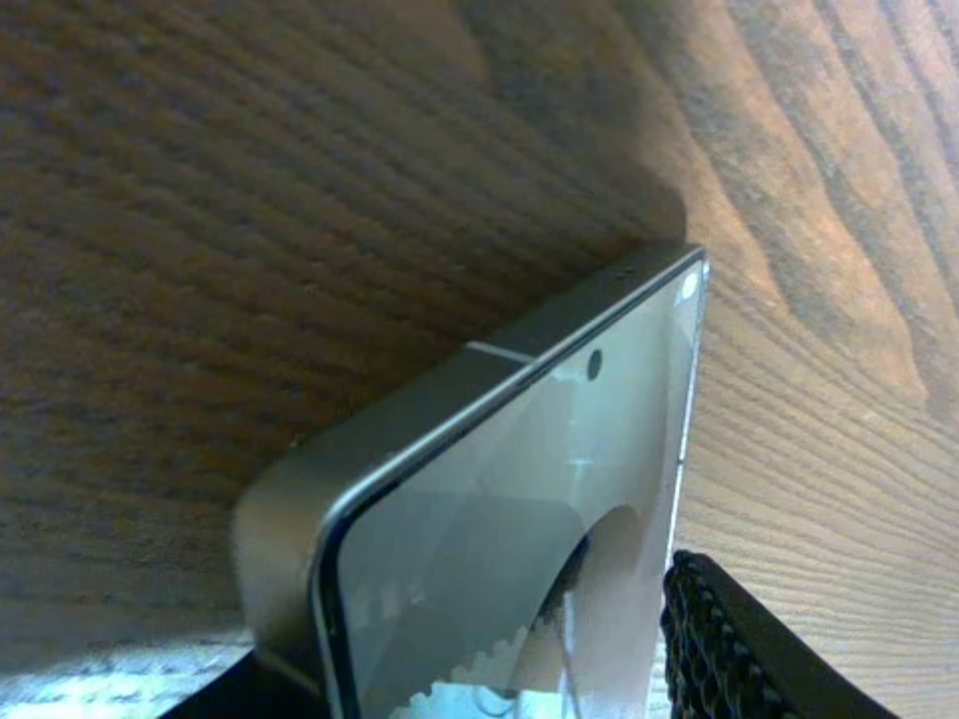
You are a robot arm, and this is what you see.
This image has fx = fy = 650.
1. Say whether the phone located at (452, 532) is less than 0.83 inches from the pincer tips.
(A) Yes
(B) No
B
